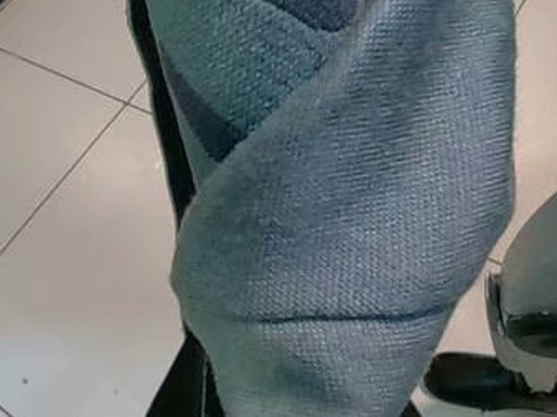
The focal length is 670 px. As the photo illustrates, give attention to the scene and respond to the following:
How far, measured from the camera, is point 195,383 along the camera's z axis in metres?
0.073

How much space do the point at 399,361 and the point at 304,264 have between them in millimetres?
15

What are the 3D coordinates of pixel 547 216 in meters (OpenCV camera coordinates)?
(0.211, 0.006, 0.553)

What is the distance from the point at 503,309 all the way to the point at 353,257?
2.015 feet

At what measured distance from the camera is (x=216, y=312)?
2.84 inches

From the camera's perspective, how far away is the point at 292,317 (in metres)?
0.067

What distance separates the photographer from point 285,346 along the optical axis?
69 mm

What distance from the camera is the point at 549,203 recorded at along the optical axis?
56.0 centimetres

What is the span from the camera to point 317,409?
6.9 centimetres

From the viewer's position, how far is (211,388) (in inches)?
2.86

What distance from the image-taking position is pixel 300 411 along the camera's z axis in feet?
0.225

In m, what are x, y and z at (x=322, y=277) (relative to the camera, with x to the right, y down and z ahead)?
(0.004, 0.007, 0.071)

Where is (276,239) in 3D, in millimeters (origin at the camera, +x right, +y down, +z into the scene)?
(-1, 3, 69)

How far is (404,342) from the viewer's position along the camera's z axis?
7.3 cm
